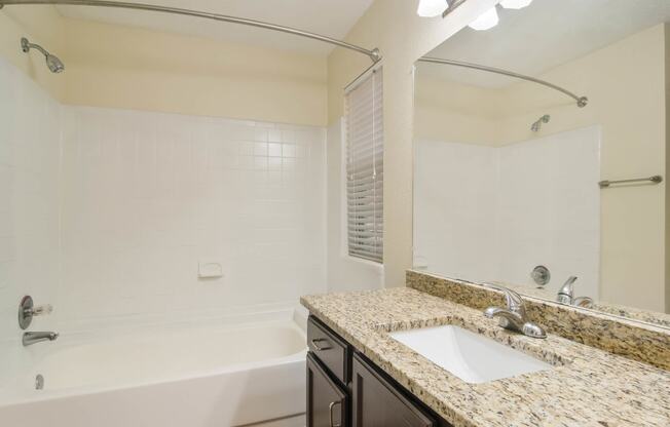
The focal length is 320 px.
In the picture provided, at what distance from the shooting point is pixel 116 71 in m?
2.21

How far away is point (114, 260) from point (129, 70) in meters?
1.31

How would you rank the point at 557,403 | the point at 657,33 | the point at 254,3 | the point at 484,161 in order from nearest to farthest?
1. the point at 557,403
2. the point at 657,33
3. the point at 484,161
4. the point at 254,3

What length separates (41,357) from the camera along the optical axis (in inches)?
72.9

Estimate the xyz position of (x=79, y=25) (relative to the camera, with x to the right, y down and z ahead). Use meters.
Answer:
(-1.68, -1.24, 2.12)

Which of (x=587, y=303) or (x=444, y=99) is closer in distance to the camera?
(x=587, y=303)

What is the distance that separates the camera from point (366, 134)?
2.12m

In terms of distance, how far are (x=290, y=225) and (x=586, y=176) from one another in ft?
6.70

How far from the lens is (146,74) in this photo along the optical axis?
227 cm

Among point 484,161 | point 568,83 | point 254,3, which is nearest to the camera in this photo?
point 568,83

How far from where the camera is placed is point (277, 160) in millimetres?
2613

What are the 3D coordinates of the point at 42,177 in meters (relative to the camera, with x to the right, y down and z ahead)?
(-1.70, -0.21, 1.88)

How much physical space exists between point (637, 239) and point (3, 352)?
250cm

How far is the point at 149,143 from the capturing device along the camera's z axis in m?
2.28

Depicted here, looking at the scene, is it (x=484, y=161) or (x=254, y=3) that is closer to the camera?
(x=484, y=161)

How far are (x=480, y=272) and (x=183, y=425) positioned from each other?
1506mm

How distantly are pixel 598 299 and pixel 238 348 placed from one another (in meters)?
2.16

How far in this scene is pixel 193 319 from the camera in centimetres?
235

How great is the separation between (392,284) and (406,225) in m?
0.35

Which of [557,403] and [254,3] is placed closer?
[557,403]

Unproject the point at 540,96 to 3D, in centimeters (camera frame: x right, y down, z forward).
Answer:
(68, -38, 107)

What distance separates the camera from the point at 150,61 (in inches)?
89.4

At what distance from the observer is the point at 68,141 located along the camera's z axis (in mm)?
2123
